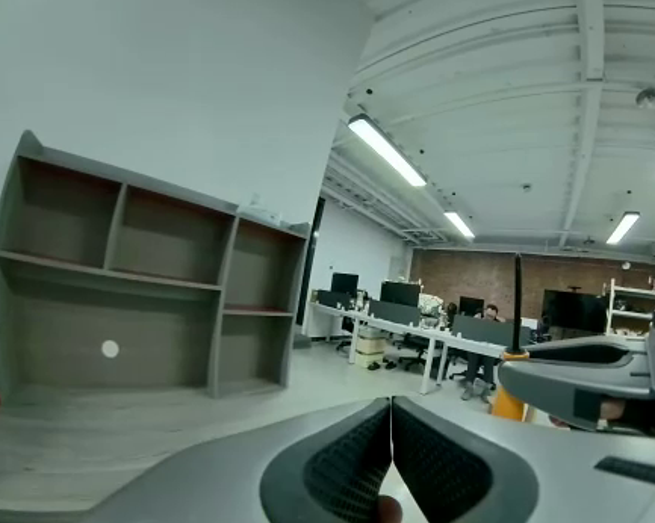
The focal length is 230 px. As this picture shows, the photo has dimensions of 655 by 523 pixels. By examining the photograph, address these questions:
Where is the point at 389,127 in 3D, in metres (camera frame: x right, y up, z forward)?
(0.578, 1.403, 2.158)

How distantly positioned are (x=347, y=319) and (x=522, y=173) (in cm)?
335.7

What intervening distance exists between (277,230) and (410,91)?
186.5 centimetres

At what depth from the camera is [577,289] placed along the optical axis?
272.8 cm

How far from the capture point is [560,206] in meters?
2.223

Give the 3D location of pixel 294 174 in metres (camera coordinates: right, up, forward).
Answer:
(-0.138, 0.344, 0.908)

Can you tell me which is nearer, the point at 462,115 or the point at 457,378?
the point at 462,115

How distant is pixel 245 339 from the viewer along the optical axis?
81.4 cm

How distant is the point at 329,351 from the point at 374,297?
5.879 ft

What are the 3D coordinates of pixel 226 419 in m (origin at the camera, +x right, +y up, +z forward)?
(-0.291, -0.406, 0.525)

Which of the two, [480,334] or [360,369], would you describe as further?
[360,369]

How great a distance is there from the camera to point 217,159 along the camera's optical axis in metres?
0.720

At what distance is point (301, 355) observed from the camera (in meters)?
3.189

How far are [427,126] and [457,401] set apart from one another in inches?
118.42

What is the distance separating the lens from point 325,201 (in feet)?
13.725

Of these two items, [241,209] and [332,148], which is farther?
[332,148]

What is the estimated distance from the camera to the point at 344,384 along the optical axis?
2.334 metres

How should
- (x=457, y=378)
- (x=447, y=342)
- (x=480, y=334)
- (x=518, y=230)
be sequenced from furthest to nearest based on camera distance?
(x=518, y=230) → (x=457, y=378) → (x=447, y=342) → (x=480, y=334)

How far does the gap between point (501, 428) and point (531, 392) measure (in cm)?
7.9

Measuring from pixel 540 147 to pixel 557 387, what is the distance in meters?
2.755

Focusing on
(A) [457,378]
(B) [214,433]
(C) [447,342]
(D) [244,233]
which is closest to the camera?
(B) [214,433]

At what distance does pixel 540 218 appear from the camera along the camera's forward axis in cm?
274.4

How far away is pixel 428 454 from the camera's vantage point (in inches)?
2.34
